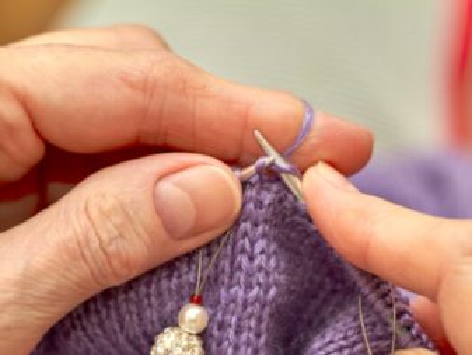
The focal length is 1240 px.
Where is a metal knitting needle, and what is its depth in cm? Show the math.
Position in the image: (282, 162)
Edge pixels: (257, 131), (303, 202)
Size in the image = sqrt((303 - 257)^2 + (202 - 131)^2) = 85 px
Physical size: about 1.9 cm
Depth = focal length * physical size / size in the image = 1240 * 1.9 / 85 = 27.7 cm
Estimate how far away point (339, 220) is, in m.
0.265
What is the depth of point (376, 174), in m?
0.395
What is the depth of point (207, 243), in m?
0.276
